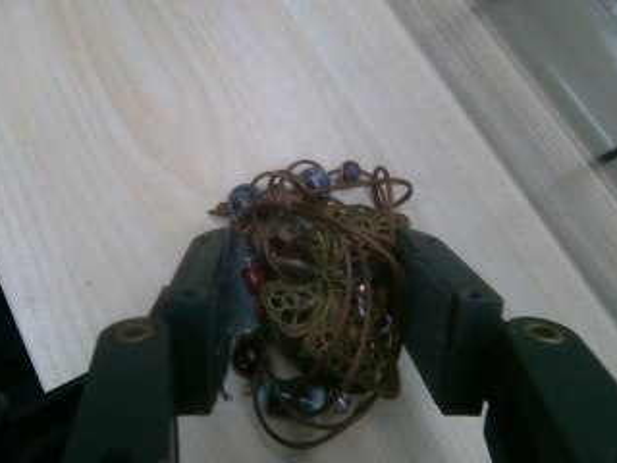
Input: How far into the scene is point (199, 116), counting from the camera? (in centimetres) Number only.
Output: 12.1
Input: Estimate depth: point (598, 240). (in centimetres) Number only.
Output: 12.1
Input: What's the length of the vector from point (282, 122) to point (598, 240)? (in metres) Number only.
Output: 0.094
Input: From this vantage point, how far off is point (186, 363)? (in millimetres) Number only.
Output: 69
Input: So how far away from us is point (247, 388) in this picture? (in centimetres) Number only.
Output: 10.6
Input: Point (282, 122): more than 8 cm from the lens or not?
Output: Yes
